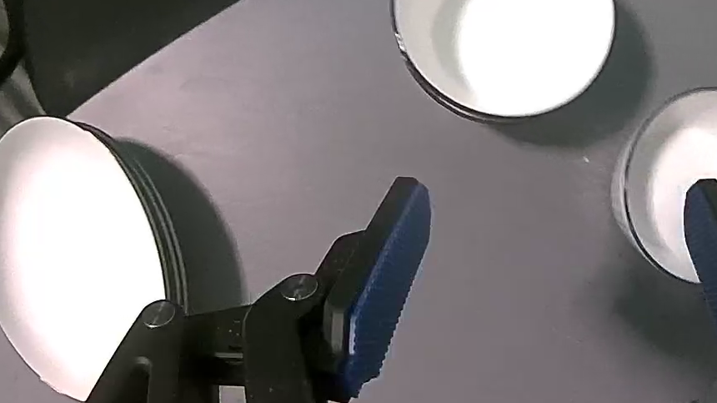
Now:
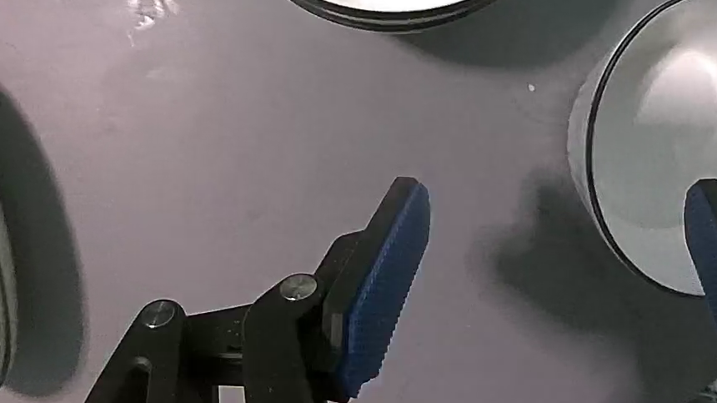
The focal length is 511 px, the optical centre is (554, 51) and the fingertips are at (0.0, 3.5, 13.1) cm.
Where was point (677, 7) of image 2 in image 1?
[681, 100]
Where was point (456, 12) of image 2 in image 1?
[533, 116]
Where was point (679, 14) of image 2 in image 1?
[680, 106]
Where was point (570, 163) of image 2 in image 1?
[614, 209]
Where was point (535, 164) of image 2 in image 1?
[590, 212]
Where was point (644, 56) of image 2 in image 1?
[659, 134]
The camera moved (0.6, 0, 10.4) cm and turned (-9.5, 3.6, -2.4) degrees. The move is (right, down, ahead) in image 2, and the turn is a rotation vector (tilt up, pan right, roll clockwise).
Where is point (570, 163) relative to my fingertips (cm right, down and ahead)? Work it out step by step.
Same point in image 1: (614, 209)
Lens distortion: too large to triangulate
Estimated depth ≈ 19.4 cm
Right of the camera = (x - centre x) * depth / focal length = (570 - 554) * 19.4 / 511 = 0.6 cm
Down from the camera = (y - centre y) * depth / focal length = (163 - 51) * 19.4 / 511 = 4.3 cm
From the fingertips = (right, down, depth) - fingertips = (0.6, 4.3, 19.4) - (0.0, 3.5, 13.1) = (0.6, 0.8, 6.3) cm
Between the fingers? no
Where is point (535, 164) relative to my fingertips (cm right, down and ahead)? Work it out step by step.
Same point in image 1: (590, 212)
Lens distortion: too large to triangulate
Estimated depth ≈ 19.5 cm
Right of the camera = (x - centre x) * depth / focal length = (535 - 554) * 19.5 / 511 = -0.7 cm
Down from the camera = (y - centre y) * depth / focal length = (164 - 51) * 19.5 / 511 = 4.3 cm
From the fingertips = (right, down, depth) - fingertips = (-0.7, 4.3, 19.5) - (0.0, 3.5, 13.1) = (-0.7, 0.8, 6.4) cm
Between the fingers? no
